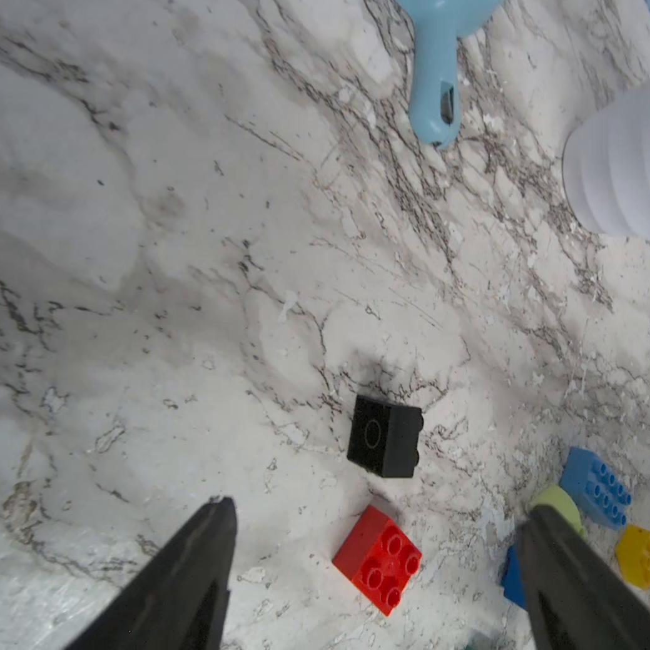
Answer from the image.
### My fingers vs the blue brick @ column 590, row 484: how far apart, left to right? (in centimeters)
right by 16.3cm

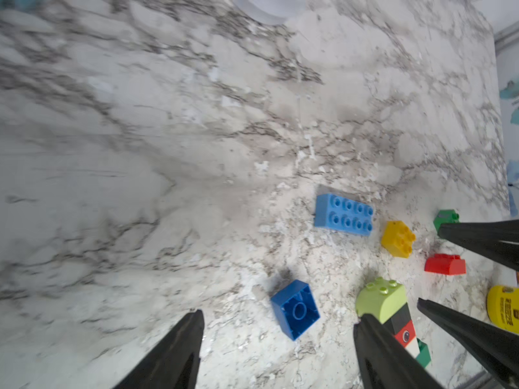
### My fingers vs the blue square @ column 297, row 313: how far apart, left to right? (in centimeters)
right by 1.8cm

